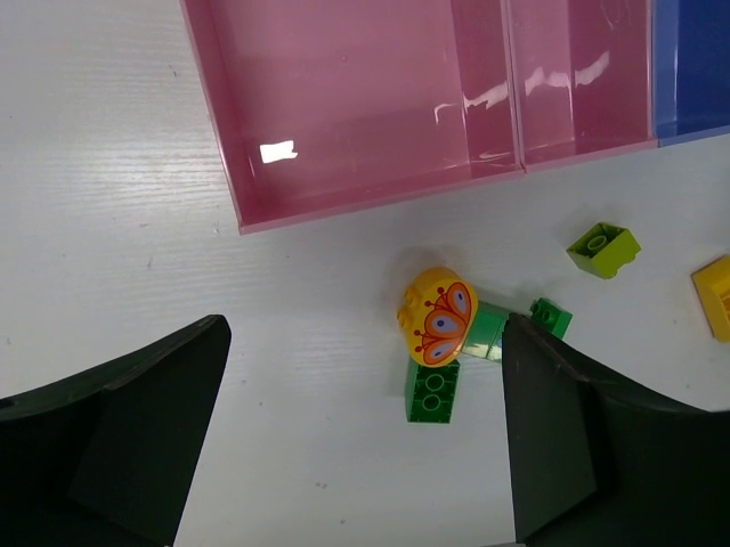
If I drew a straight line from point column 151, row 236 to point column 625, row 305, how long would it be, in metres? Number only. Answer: 0.346
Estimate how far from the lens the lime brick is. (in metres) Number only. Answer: 0.294
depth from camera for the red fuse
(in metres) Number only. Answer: can't see any red fuse
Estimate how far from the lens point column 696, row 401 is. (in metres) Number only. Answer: 0.371
